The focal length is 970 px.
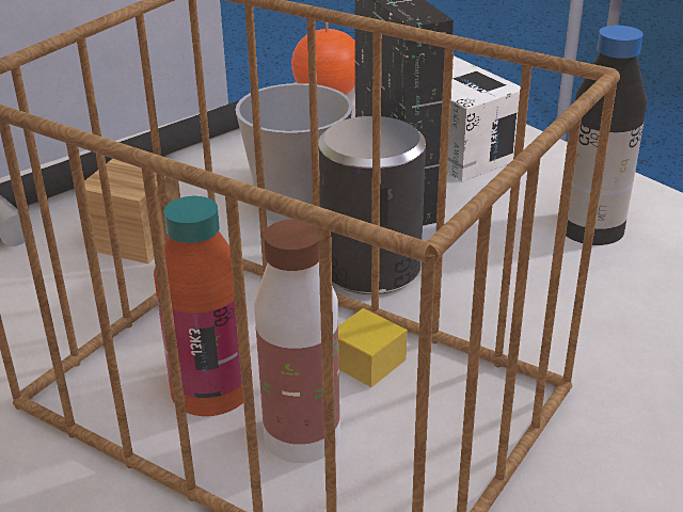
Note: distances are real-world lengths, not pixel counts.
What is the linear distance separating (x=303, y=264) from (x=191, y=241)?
0.254 ft

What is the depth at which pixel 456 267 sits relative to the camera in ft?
2.40

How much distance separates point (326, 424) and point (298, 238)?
105 millimetres

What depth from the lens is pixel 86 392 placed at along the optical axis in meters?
0.62

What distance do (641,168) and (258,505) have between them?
1887mm

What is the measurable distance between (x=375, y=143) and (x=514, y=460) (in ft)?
0.68

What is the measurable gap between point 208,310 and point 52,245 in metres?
0.11

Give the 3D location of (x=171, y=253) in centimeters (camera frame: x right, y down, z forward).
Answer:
(-9.6, -0.2, 54.8)

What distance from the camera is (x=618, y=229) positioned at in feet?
2.46

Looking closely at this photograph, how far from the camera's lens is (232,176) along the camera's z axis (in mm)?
854

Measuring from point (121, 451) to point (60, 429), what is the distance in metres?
0.05

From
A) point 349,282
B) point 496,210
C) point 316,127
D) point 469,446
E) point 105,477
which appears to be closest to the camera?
point 469,446

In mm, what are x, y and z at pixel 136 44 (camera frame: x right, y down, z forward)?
(-267, -275, 1266)

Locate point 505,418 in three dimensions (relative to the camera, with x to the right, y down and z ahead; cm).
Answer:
(8.6, 8.6, 51.4)

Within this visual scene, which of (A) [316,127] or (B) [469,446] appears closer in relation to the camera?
(B) [469,446]

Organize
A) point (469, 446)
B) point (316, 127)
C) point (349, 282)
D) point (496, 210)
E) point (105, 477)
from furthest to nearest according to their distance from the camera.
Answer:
point (496, 210)
point (349, 282)
point (316, 127)
point (105, 477)
point (469, 446)

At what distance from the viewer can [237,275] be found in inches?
16.77

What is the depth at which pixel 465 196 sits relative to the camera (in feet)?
2.69

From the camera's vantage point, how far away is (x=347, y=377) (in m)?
0.63

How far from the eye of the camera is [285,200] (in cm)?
38.9

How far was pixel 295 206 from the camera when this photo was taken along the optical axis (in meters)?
0.39

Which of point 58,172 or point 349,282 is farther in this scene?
point 58,172
